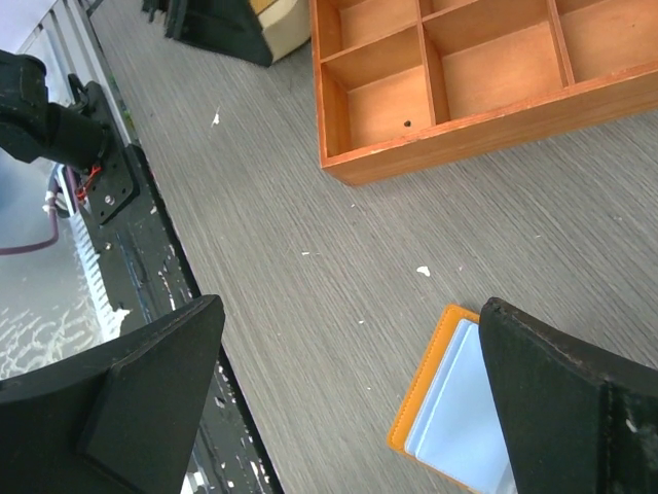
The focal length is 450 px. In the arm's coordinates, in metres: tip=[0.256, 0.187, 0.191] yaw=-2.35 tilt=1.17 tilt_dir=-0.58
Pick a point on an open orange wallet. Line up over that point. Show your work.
Open orange wallet: pixel (434, 395)
Going straight down, the gripper lands at: (455, 335)
Offset right in the image ≈ -0.016 m
Offset up in the image ≈ -0.038 m
Image right, in the arm's axes = (cos(yaw), sin(yaw)) = (cos(-2.35), sin(-2.35)) = (-0.703, -0.711)
Image up, in the arm's axes = (-sin(yaw), cos(yaw)) = (0.711, -0.703)
Move = offset right · image right + offset up · image up = -0.016 · (-0.703, -0.711) + (-0.038) · (0.711, -0.703) = (-0.016, 0.038) m
Goal = tip + move = (0.256, 0.187) + (-0.016, 0.038) = (0.240, 0.225) m
Distance to move = √((-0.016)² + 0.038²) = 0.041 m
Lined up before the move (within 0.02 m)? 0.041 ≥ 0.02, so no
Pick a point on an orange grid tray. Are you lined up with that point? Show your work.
Orange grid tray: pixel (543, 108)
Going straight down, the gripper lands at: (455, 335)
Offset right in the image ≈ 0.068 m
Offset up in the image ≈ 0.132 m
Image right, in the arm's axes = (cos(yaw), sin(yaw)) = (cos(-2.35), sin(-2.35)) = (-0.703, -0.711)
Image up, in the arm's axes = (-sin(yaw), cos(yaw)) = (0.711, -0.703)
Move = offset right · image right + offset up · image up = 0.068 · (-0.703, -0.711) + 0.132 · (0.711, -0.703) = (0.046, -0.141) m
Goal = tip + move = (0.256, 0.187) + (0.046, -0.141) = (0.302, 0.046) m
Distance to move = √(0.046² + (-0.141)²) = 0.148 m
Lined up (within 0.02 m)? 0.148 ≥ 0.02, so no
